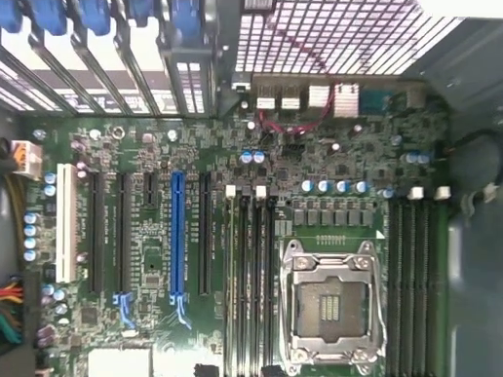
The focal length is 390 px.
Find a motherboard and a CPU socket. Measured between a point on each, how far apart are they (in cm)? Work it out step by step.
Motherboard: at (236, 245), depth: about 29.3 cm
CPU socket: at (331, 311), depth: about 29.2 cm
Offset across the image: about 8.9 cm
Depth offset = 29.3 - 29.2 = 0.1 cm
Total distance = sqrt(offset across the image^2 + depth offset^2) = sqrt(8.9^2 + 0.1^2) = 8.9 cm
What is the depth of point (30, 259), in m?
0.282
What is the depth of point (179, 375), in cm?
29.3
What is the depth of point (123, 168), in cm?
29.2
